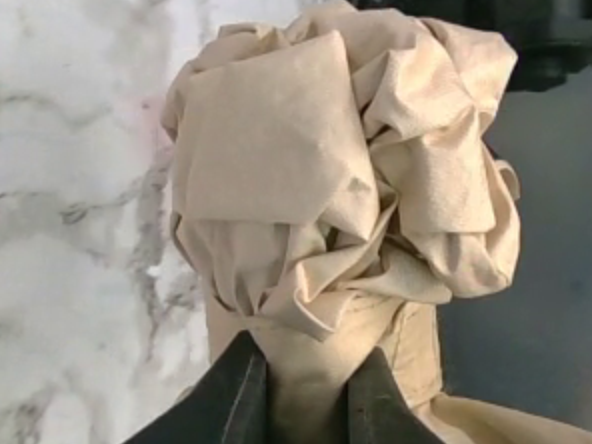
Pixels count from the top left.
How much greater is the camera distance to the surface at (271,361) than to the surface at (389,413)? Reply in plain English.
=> The surface at (271,361) sits 0.023m further back.
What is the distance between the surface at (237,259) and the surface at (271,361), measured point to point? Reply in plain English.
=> roughly 0.017m
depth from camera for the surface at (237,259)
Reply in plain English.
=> Estimated at 0.124m.
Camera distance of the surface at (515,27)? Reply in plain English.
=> The surface at (515,27) sits about 0.451m away.
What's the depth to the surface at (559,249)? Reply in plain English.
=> Looks like 0.734m.
